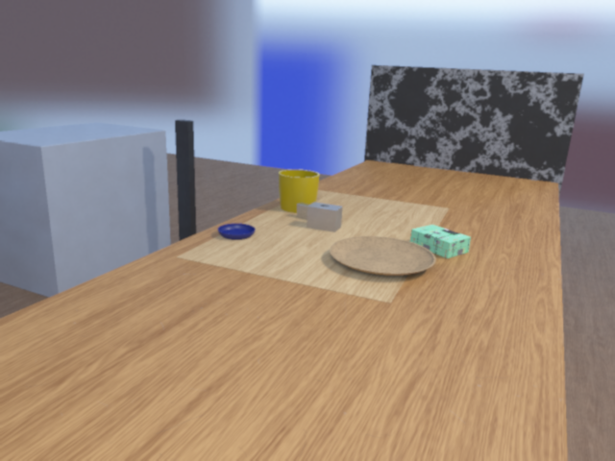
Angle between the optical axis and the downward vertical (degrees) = 72
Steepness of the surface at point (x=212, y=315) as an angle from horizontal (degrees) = 0
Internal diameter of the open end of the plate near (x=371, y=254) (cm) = 17
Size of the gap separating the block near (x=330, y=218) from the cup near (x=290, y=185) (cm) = 7
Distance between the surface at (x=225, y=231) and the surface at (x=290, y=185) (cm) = 21
